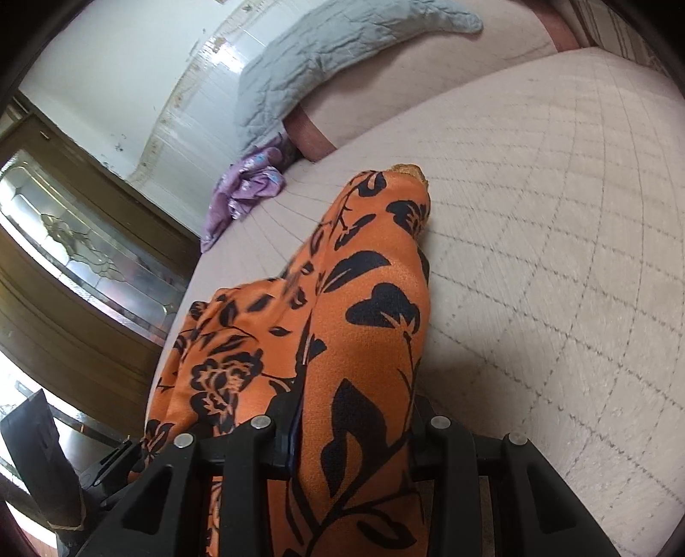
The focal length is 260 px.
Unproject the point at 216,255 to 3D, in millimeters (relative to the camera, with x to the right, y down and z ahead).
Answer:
(-375, -133, 683)

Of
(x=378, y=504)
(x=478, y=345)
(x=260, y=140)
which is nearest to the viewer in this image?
(x=378, y=504)

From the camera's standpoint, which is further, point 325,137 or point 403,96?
point 325,137

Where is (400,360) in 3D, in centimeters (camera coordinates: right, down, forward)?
(1.8, 1.9, 8.5)

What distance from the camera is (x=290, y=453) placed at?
0.07 m

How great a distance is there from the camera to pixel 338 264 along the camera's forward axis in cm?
11.5

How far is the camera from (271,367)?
14.9 cm

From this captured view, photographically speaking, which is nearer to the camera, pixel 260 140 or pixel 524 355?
pixel 524 355

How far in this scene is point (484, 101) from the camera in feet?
0.86

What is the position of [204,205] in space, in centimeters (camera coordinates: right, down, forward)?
(-72.9, -49.3, 113.5)

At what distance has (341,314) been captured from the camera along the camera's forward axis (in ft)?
0.30

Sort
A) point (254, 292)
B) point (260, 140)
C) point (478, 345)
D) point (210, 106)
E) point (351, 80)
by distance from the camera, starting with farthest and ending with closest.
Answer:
1. point (210, 106)
2. point (260, 140)
3. point (351, 80)
4. point (254, 292)
5. point (478, 345)

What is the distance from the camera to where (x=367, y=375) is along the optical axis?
0.259ft

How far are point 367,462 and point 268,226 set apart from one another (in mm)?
502

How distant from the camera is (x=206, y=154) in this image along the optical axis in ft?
2.93

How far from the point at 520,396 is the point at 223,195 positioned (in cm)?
73.0

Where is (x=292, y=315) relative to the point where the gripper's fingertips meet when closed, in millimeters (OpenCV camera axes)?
(-40, -27, 55)

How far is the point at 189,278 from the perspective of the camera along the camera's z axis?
3.693ft

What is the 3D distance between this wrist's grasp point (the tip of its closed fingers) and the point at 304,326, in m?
0.05

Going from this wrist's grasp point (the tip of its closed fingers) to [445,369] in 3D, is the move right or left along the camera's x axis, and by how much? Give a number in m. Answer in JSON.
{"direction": "right", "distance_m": 0.055}

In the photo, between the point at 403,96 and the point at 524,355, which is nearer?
the point at 524,355

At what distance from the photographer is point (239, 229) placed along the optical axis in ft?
2.12

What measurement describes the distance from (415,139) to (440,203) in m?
0.17

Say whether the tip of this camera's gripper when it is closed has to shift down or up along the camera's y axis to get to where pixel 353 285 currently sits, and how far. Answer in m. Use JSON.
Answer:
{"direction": "up", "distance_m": 0.043}

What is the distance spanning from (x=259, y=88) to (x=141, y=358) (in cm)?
106.8

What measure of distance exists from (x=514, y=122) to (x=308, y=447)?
34.8cm
